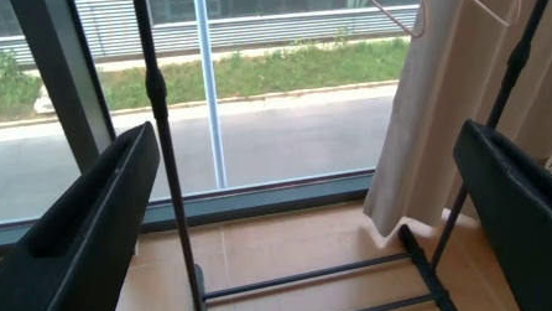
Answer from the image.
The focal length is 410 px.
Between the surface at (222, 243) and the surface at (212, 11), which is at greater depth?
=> The surface at (222, 243) is the more distant one.
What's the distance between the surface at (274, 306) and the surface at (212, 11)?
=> Around 90 centimetres, point to point.
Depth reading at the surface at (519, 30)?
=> Around 104 centimetres.
